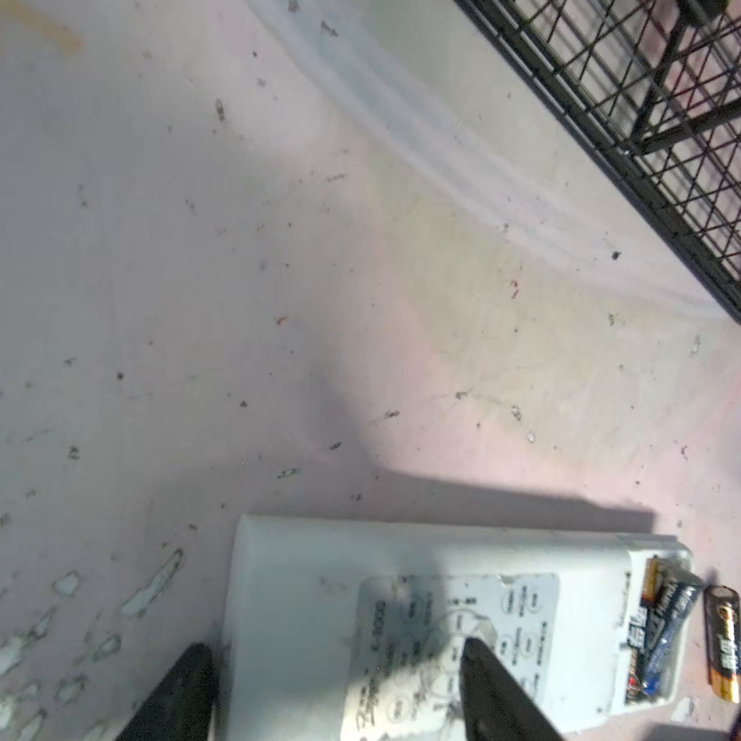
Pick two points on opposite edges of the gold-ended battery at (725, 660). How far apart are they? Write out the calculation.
True size ≈ 4.5 cm
Edges: (720, 586), (728, 700)
Size in pixels = √((728 - 720)² + (700 - 586)²) = 114 px
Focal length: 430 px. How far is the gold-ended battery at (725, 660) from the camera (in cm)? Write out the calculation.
Depth = focal length · true size / size in pixels = 430 · 4.5 / 114 = 17.0 cm
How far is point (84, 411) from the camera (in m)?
0.09
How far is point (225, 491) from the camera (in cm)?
9.8
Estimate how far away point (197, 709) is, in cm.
8.1
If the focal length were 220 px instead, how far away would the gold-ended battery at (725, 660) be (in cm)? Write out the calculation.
Depth = focal length · true size / size in pixels = 220 · 4.5 / 114 = 8.7 cm
